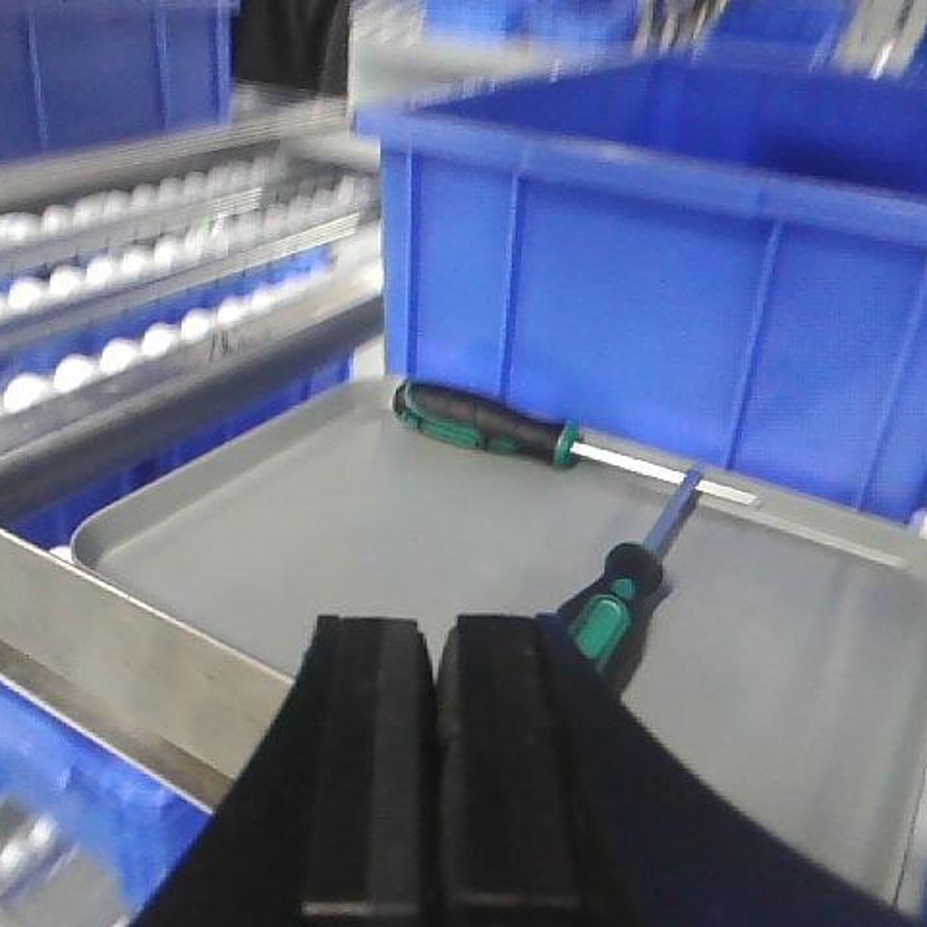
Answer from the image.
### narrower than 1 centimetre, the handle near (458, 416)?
No

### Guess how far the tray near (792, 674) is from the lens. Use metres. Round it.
Roughly 0.39 metres

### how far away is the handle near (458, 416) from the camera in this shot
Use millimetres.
Roughly 535 millimetres

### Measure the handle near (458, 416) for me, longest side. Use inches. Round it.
Roughly 4 inches

